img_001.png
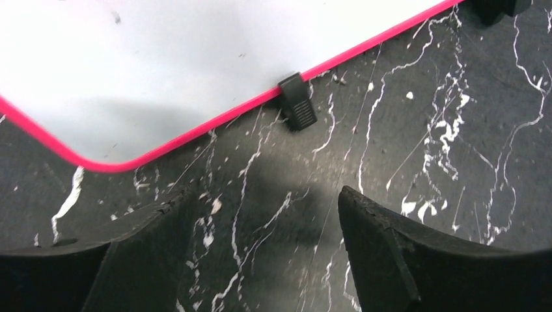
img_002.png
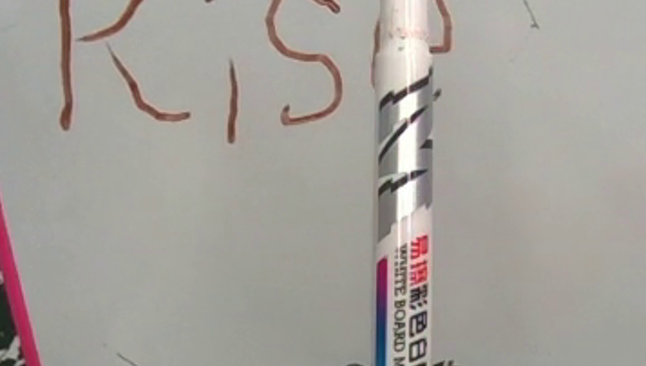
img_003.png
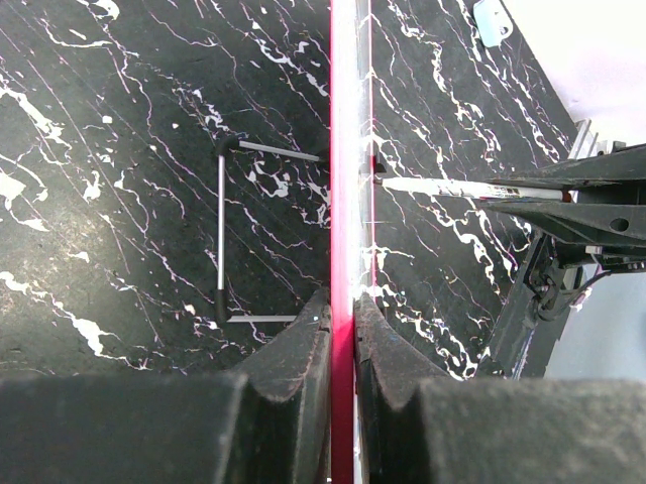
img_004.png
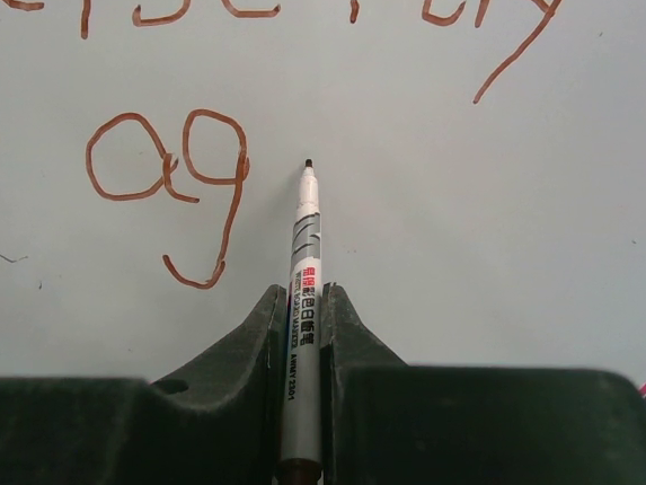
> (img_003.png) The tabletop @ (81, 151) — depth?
31.5 cm.
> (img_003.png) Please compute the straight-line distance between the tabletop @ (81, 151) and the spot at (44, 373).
15.0 cm.
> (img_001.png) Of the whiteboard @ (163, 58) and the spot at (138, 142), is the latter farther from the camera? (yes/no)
Yes.
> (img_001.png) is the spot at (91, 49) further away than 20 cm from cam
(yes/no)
No.
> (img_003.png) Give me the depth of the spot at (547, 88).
70.0 cm.
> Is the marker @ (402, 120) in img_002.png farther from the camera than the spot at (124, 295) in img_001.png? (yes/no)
Yes.
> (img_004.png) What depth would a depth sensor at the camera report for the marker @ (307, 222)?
17.1 cm.
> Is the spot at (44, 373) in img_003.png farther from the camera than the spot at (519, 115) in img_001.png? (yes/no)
Yes.
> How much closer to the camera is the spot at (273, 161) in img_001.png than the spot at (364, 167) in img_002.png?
9.2 cm.
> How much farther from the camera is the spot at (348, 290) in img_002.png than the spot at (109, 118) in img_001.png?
16.3 cm.
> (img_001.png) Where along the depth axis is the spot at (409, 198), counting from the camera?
18.2 cm.
